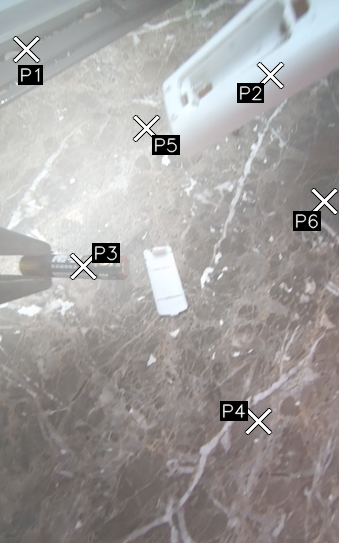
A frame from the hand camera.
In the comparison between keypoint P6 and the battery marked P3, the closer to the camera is the battery marked P3.
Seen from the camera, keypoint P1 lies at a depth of 8.3 inches.
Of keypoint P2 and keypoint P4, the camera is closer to keypoint P2.
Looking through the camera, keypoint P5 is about 8.5 inches away.
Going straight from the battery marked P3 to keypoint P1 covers 11.7 inches.
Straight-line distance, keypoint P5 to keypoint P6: 8.1 inches.
